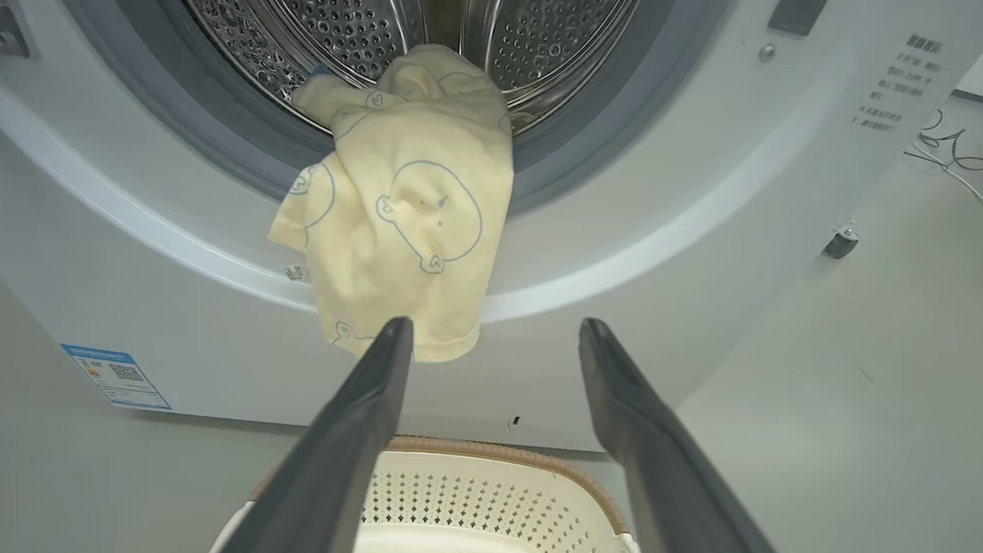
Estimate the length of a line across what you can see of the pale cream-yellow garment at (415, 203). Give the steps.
Actual span ≈ 13.5 cm
Endpoints: (295, 182), (503, 219)
Span in the image = √((503 - 295)² + (219 - 182)²) = 211 px
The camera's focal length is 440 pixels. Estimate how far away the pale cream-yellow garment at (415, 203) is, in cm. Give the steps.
Depth = focal length × actual span / span in the image = 440 × 13.5 / 211 = 28.2 cm
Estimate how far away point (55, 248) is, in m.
0.29
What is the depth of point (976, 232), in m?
1.13
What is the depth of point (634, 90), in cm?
23.6
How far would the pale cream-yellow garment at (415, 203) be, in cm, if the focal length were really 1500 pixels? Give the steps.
Depth = focal length × actual span / span in the image = 1500 × 13.5 / 211 = 96.0 cm
